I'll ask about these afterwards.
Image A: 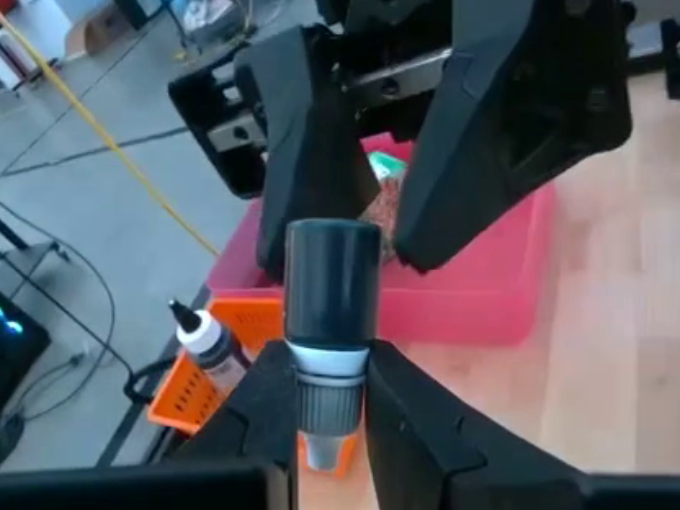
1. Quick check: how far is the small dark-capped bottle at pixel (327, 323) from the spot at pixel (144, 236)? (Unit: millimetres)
Around 2630 mm.
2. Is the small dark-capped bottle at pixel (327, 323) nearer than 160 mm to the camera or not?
Yep.
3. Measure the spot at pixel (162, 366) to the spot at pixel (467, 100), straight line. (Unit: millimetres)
Around 1684 mm.
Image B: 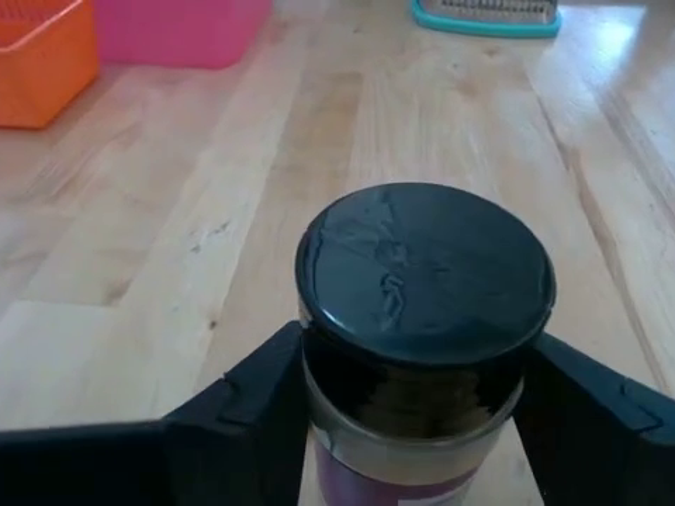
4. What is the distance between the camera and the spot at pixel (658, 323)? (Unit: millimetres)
Around 199 mm.
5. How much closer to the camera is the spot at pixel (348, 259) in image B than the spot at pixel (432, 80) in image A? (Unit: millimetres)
76 mm.
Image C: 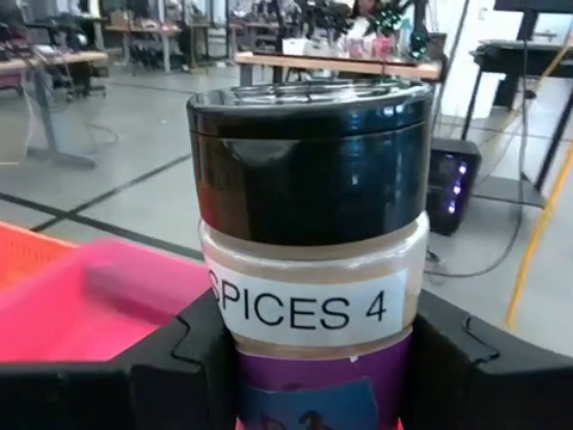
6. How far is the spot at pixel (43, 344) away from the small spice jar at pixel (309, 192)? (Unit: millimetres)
Around 277 mm.
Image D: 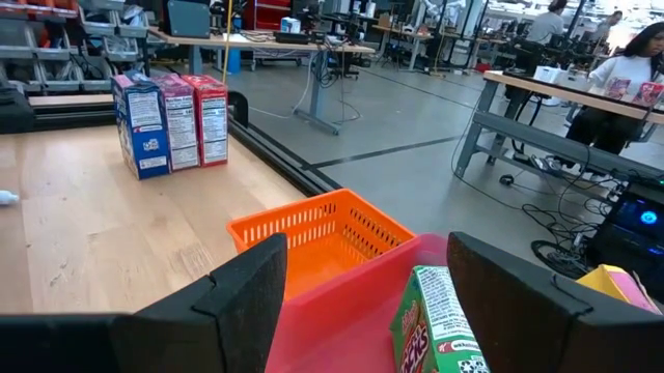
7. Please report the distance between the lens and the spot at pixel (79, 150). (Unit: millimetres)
Around 492 mm.
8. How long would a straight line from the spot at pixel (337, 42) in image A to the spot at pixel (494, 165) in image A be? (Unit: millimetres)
Around 75 mm.
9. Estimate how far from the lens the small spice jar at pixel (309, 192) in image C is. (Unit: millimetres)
Around 59 mm.
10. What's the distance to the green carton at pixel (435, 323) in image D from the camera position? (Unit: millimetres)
Around 210 mm.
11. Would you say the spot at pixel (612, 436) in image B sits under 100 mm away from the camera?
Yep.
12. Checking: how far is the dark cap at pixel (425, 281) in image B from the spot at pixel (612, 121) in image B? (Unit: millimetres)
Around 327 mm.
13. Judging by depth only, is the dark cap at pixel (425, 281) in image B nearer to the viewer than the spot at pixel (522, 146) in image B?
Yep.
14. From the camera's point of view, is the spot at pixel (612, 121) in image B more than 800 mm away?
Nope.
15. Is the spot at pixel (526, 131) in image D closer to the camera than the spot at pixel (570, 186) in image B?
Nope.
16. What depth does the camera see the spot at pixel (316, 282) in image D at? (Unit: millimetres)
Around 333 mm.
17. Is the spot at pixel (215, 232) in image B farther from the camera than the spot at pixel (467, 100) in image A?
Yep.
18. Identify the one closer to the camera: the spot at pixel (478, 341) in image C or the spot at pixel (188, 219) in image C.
The spot at pixel (478, 341) in image C.
